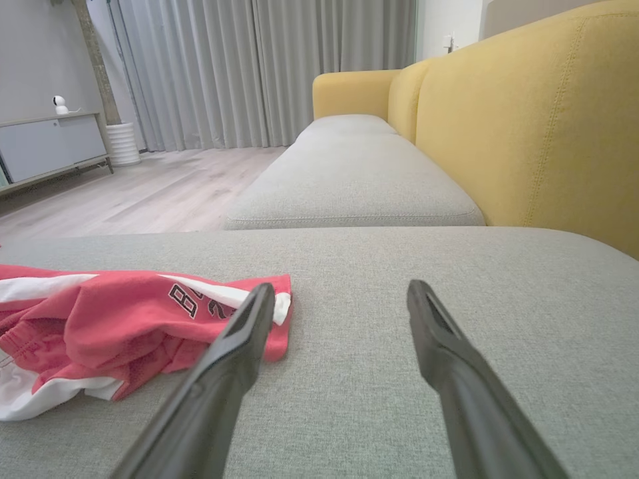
1. Depth estimate for the spot at pixel (10, 51), please. Write numbers in words.
Two thousand four hundred five millimetres.
2. Q: distance between the spot at pixel (148, 407) and the spot at pixel (562, 60)? Write numbers in words.
Six hundred eighty-three millimetres.
3. nearer the camera? the spot at pixel (349, 346) or the spot at pixel (529, 78)
The spot at pixel (349, 346).
